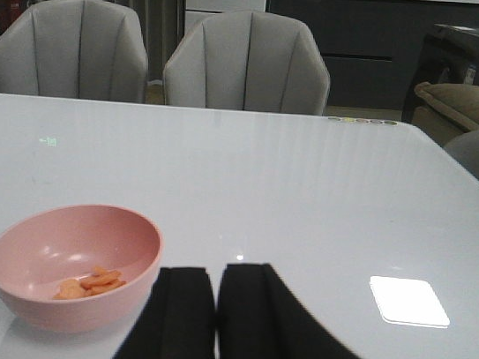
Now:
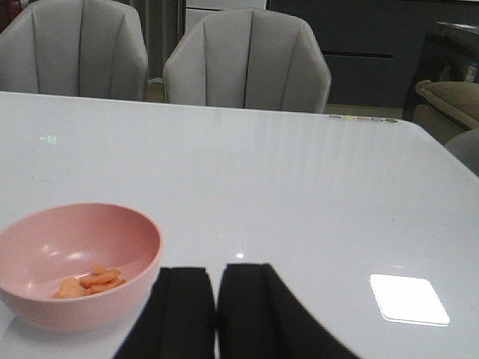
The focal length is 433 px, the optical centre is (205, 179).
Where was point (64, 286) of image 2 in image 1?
[65, 287]
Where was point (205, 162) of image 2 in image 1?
[205, 164]
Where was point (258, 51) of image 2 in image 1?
[257, 53]
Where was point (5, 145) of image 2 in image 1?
[6, 147]
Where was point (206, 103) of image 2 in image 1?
[206, 105]
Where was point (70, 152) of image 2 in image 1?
[70, 153]
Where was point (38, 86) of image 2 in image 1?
[38, 88]
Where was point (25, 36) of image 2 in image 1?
[25, 38]
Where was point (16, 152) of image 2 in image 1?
[16, 153]
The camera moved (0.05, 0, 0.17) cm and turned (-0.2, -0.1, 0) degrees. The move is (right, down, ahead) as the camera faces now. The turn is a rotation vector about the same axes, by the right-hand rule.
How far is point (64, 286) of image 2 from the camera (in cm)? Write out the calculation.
Same point in image 1: (65, 287)
Lens distortion: small
Corrected for the turn = (65, 287) rotated by (0.2, 0.1, 0) degrees = (66, 285)
Parallax in x = 66 - 64 = 2 px, too small to triangulate
Estimated depth: about 36.0 cm
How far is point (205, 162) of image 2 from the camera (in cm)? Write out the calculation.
Same point in image 1: (205, 164)
Lens distortion: small
Corrected for the turn = (205, 164) rotated by (0.2, 0.1, 0) degrees = (206, 162)
Parallax in x = 206 - 205 = 1 px, too small to triangulate
Estimated depth: about 64.5 cm
